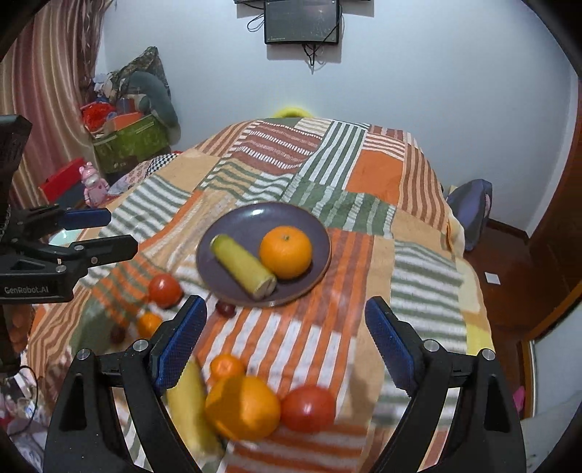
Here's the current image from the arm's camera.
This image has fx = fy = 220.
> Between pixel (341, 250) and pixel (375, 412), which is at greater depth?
Pixel (341, 250).
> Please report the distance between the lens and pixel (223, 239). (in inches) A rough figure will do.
12 in.
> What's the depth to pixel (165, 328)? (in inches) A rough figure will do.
3 in.
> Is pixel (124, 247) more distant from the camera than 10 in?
Nope.
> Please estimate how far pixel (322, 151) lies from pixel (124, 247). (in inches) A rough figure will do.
19 in.
